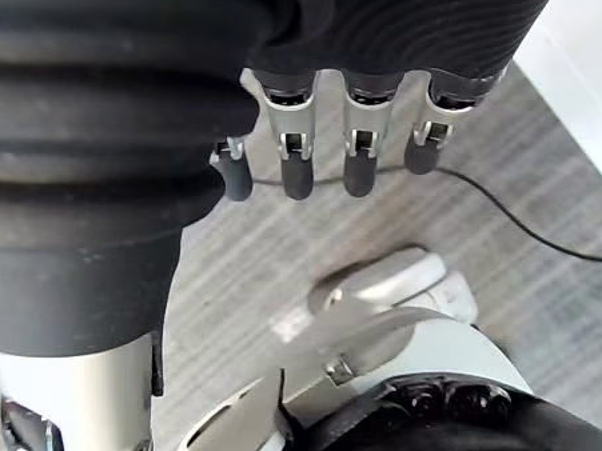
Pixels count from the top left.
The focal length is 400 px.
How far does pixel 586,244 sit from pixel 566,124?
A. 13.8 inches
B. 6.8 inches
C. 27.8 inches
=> B. 6.8 inches
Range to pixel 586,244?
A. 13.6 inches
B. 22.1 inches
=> B. 22.1 inches
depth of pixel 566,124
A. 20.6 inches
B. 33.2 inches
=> A. 20.6 inches
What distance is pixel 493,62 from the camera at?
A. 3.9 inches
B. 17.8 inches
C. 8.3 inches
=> A. 3.9 inches
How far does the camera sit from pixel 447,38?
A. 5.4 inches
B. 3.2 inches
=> B. 3.2 inches
